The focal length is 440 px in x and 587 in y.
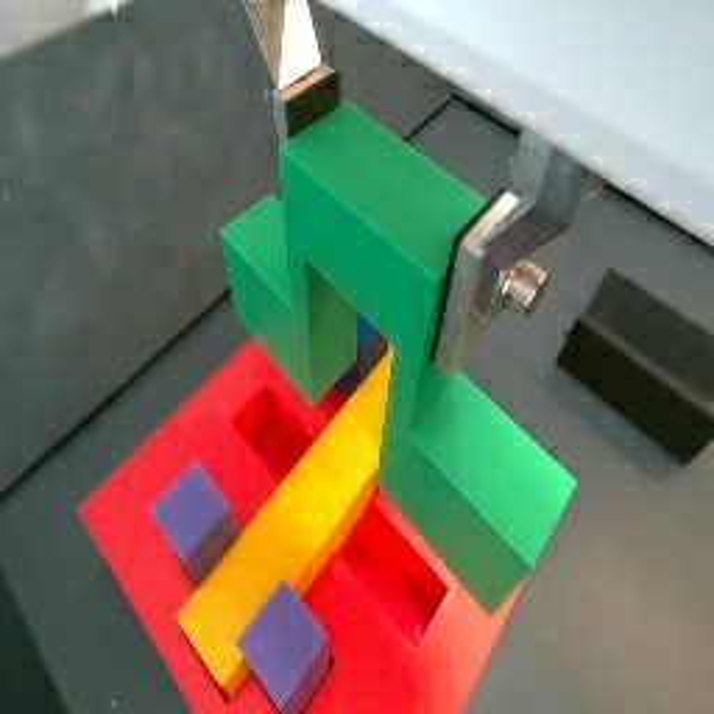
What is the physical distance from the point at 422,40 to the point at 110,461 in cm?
36.1

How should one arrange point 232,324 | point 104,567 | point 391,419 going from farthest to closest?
point 232,324 → point 104,567 → point 391,419

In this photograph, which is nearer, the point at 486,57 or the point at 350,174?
the point at 486,57

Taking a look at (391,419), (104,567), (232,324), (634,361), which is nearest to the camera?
(391,419)

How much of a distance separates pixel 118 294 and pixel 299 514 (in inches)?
9.44

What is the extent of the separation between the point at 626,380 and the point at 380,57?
394 mm

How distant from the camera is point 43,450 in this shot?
348mm

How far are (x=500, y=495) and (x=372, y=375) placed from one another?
14.9 centimetres

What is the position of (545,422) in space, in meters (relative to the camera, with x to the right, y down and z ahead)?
(0.171, 0.041, 0.377)

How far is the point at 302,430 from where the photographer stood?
12.37 inches

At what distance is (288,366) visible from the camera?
0.728 feet

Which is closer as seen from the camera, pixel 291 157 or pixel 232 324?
pixel 291 157

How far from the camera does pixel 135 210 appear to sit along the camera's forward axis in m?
0.382

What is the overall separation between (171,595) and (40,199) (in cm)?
26.0

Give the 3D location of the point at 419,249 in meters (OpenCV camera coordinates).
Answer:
(0.020, -0.023, 0.123)

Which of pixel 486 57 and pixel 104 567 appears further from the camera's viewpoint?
pixel 104 567

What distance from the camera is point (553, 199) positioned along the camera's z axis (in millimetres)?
95

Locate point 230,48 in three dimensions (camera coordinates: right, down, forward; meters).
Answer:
(-0.117, -0.232, 0.429)

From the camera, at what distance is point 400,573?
0.977 ft

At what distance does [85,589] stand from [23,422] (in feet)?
0.374

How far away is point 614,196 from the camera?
20.71 inches

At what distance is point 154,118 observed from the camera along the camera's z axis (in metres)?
0.390

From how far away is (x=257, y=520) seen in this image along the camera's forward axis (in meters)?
0.246
